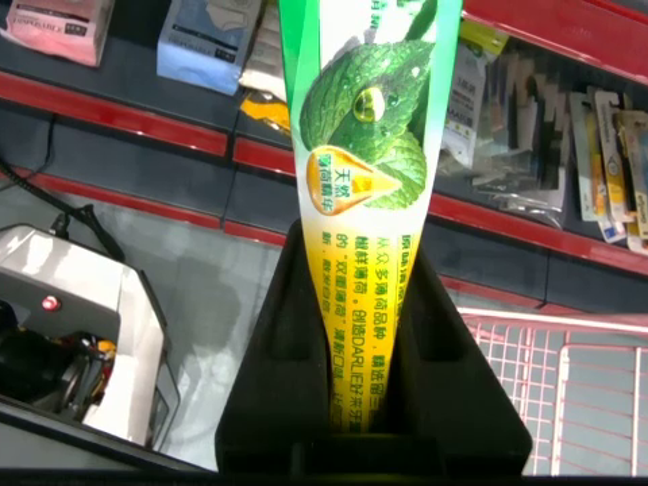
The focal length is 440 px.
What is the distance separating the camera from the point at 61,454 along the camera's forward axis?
238 mm

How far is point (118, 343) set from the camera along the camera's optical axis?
86.9 cm

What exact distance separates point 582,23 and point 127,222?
105.4 centimetres

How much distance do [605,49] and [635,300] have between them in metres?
1.200

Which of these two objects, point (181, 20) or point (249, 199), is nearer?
point (181, 20)

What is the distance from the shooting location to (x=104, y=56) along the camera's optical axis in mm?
642

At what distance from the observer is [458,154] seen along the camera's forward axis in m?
0.646

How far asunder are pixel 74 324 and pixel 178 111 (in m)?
0.532

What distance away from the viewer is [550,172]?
2.412ft

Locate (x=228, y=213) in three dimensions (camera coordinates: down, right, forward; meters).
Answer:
(-0.069, -0.233, 1.058)

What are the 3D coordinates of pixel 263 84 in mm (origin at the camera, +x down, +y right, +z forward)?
(-235, -92, 654)

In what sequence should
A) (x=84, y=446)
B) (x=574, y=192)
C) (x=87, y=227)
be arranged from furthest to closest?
(x=87, y=227) > (x=574, y=192) > (x=84, y=446)

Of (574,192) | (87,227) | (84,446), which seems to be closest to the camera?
(84,446)

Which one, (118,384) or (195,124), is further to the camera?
(118,384)

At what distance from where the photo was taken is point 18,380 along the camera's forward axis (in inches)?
31.37

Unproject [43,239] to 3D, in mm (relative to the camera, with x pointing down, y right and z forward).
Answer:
(-7, -595, 909)

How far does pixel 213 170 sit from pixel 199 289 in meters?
0.310

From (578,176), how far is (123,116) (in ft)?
2.468

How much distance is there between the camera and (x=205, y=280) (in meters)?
1.139

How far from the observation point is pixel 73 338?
88.9cm

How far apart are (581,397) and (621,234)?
2.568 ft

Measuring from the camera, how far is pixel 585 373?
1.354 m
